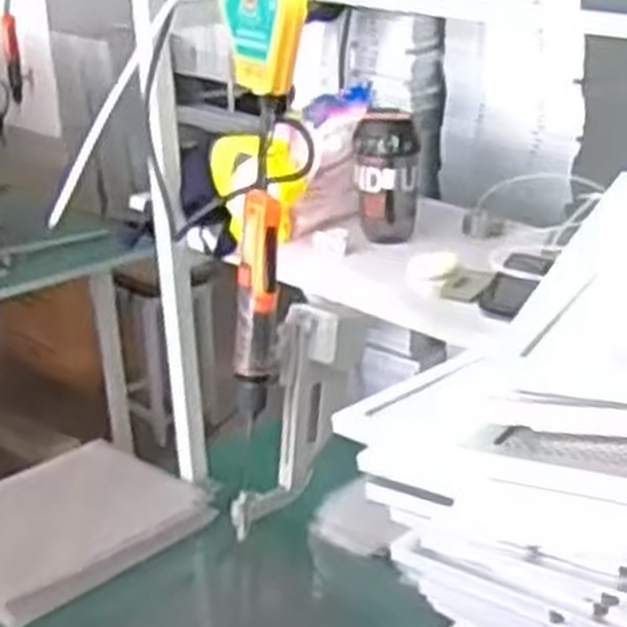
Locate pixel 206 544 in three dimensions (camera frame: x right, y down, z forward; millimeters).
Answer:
(-165, 358, 1643)

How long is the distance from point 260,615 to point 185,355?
0.63 m

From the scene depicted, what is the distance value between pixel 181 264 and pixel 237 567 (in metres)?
0.69

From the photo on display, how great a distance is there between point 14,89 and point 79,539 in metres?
1.32

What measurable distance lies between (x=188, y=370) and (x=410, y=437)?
1024 millimetres

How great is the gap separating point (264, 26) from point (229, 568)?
124.4cm

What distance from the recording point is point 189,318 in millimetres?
1533

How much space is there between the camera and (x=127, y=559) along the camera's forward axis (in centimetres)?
153.8

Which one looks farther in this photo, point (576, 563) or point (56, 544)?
point (56, 544)

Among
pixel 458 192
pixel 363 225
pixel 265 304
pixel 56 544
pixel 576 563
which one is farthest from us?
pixel 458 192

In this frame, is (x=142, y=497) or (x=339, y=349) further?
(x=142, y=497)

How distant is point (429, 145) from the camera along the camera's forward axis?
1.65 meters

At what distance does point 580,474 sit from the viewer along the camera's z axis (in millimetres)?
397

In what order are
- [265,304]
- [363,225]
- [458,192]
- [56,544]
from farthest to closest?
[458,192] → [56,544] → [363,225] → [265,304]

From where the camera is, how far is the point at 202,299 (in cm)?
153.2

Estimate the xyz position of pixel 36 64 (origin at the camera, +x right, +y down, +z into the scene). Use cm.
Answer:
(-64.0, -57.6, 259.8)

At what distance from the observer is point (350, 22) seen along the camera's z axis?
1556 millimetres

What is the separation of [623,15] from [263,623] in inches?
47.71

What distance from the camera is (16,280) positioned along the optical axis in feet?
8.31

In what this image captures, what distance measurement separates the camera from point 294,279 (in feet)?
3.98

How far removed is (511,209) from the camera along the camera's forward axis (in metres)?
1.55

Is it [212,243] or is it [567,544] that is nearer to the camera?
[567,544]

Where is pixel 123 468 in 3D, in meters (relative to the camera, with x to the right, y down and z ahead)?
(-0.284, 0.234, 1.617)
